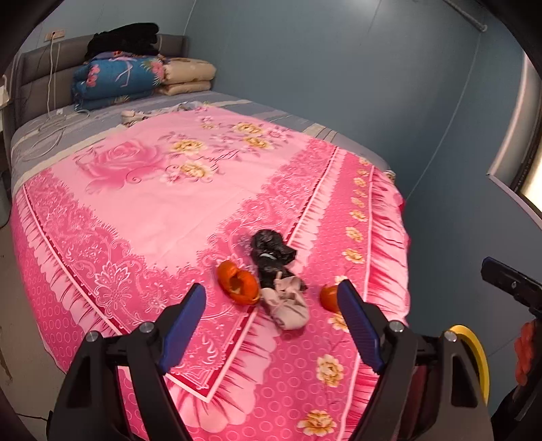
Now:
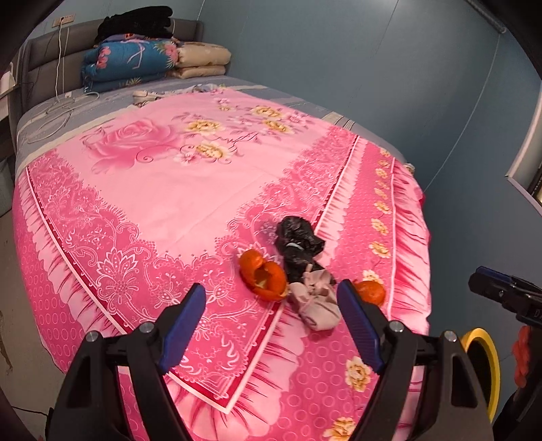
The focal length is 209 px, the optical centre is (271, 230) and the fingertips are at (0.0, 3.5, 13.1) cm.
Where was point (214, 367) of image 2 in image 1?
[196, 362]
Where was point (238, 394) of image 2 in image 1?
[217, 385]
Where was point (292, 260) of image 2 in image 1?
[264, 269]
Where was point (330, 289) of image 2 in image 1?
[297, 294]
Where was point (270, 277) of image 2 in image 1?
[243, 284]
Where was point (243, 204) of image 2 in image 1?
[222, 220]
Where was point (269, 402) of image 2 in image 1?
[245, 393]
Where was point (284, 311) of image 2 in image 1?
[257, 314]
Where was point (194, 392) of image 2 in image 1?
[179, 384]
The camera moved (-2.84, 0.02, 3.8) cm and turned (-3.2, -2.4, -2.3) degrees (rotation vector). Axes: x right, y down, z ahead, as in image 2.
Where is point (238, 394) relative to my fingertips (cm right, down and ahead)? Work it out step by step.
In image 1: (217, 385)
Lens distortion: noticeable, but triangulation still works here
Corrected for the turn = (217, 385) rotated by (3.2, 2.4, 2.3) degrees = (222, 364)
Parallax in y = 364 - 394 = -30 px
Pixels from centre = 364 - 230 = 134 px
Depth = (focal length · move down - pixels from centre · move ahead) / parallax = (209 · 0.02 - 134 · 3.8) / (-30) = (4.18 - 509.2) / (-30) = -505.02 / (-30) = 16.8 cm
Right of the camera ≈ -3.4 cm
Down from the camera ≈ 17.1 cm
From the fingertips = (right, down, depth) - fingertips = (-3.4, 17.1, 16.8) - (0.0, 3.5, 13.1) = (-3.4, 13.6, 3.7) cm
Is that point where the fingertips would close? no
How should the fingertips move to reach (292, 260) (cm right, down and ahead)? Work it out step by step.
In image 1: (264, 269)
Lens distortion: small
Corrected for the turn = (264, 269) rotated by (3.2, 2.4, 2.3) degrees = (271, 257)
Parallax in x = 271 - 292 = -21 px
Pixels from centre = 271 - 271 = 0 px
Depth = (focal length · move right - pixels from centre · move ahead) / parallax = (209 · (-2.84) - 0 · 3.8) / (-21) = (-593.56 - 0) / (-21) = -593.56 / (-21) = 28.3 cm
Right of the camera ≈ 3.0 cm
Down from the camera ≈ 4.1 cm
From the fingertips = (right, down, depth) - fingertips = (3.0, 4.1, 28.3) - (0.0, 3.5, 13.1) = (3.0, 0.6, 15.2) cm
Is that point where the fingertips would close? no
